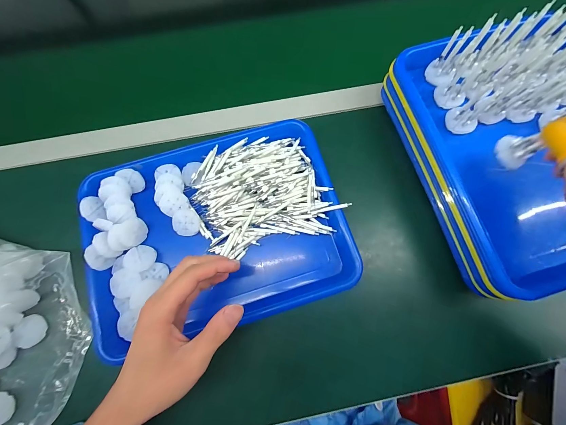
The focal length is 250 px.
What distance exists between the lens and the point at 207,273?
236 millimetres

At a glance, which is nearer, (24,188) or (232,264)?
(232,264)

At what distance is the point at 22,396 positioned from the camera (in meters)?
0.309

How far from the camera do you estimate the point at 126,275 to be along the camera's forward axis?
0.325m

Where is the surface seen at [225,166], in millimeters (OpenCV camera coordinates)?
(-79, -63, 349)

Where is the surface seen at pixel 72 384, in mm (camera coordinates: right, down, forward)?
(-256, 210, 308)

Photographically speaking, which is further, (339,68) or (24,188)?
(339,68)

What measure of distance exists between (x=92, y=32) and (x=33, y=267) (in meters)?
1.553

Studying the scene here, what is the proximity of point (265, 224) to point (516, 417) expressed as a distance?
0.565m

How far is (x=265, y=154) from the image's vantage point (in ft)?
1.148

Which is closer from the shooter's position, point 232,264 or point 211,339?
point 211,339

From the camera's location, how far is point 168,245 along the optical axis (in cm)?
34.0

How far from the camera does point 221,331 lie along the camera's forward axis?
21.7 cm

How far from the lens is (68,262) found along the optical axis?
28.7 centimetres

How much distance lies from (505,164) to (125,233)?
460mm

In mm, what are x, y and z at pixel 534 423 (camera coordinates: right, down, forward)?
(448, 377, 451)

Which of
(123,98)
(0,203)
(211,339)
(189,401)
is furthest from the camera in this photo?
(123,98)

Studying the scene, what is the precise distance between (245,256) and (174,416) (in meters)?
0.193

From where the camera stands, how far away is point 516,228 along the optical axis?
1.131ft

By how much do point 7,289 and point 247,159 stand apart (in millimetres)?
335

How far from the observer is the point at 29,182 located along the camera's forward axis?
0.432m

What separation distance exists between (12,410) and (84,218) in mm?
242

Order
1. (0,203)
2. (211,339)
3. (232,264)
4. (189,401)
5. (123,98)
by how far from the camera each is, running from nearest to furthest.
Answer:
(211,339) < (232,264) < (189,401) < (0,203) < (123,98)
